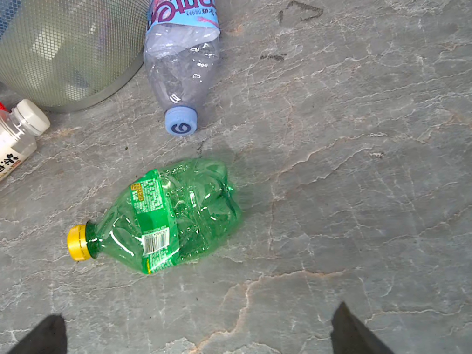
- Can you confirm whether the green bottle is narrower than 10 centimetres?
- Yes.
- From the pale-blue cap at (180, 116), in which camera directions and by how much does the green bottle at (170, 219) lie? Left/right, up/down, forward/back please.
- Left: 0.7 centimetres, down: 8.7 centimetres and back: 2.6 centimetres.
